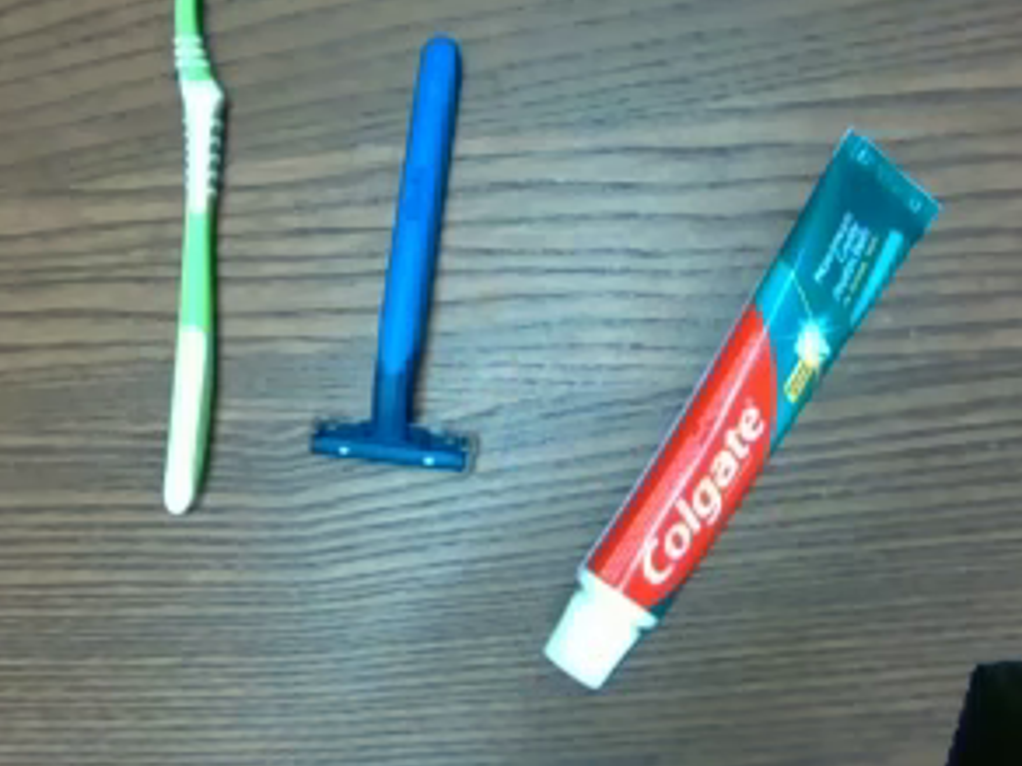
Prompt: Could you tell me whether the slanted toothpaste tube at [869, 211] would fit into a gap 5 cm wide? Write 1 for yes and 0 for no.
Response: 1

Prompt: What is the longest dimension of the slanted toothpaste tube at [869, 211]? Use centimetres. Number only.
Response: 14.4

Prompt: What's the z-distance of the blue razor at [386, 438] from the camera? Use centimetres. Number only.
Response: 29.0

